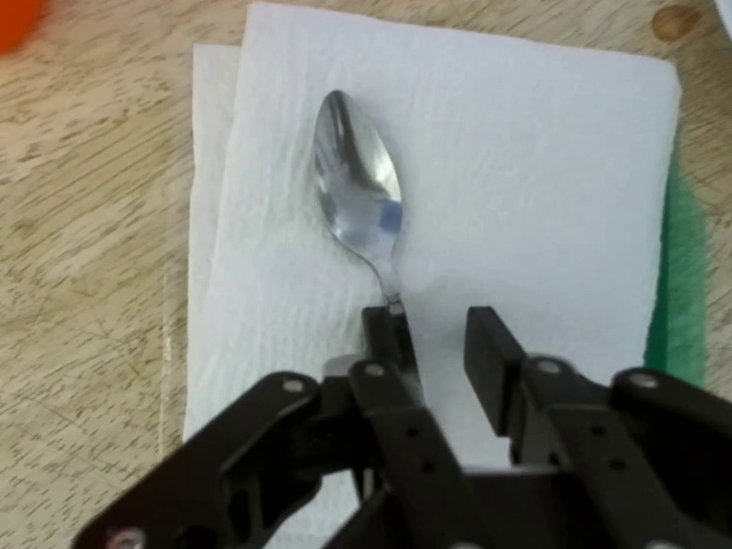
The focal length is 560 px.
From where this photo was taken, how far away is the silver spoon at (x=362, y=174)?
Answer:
17.7 centimetres
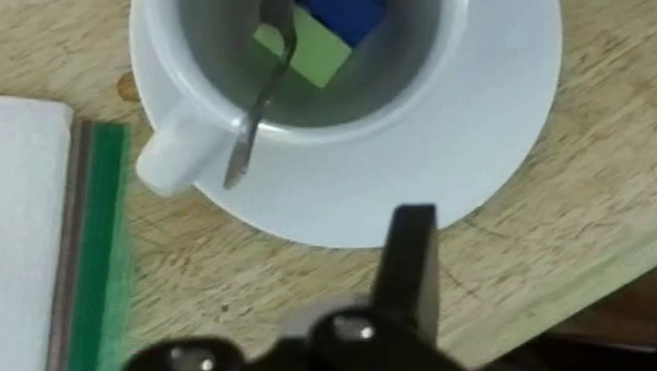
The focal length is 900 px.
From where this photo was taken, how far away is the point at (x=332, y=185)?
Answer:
37.6 centimetres
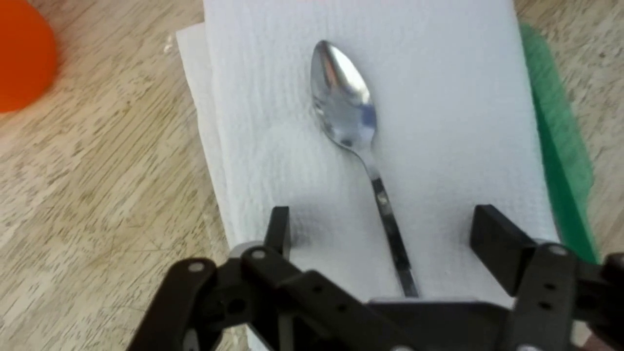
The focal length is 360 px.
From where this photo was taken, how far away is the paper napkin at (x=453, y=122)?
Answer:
16.6 centimetres
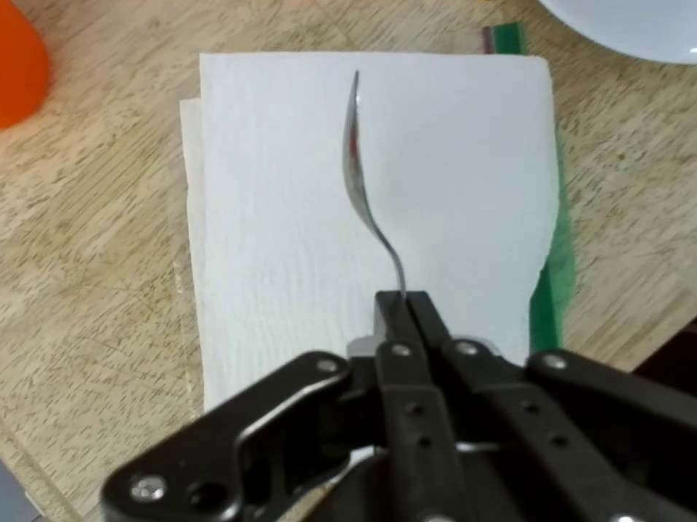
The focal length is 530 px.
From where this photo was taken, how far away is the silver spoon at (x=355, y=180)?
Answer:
24.1 centimetres
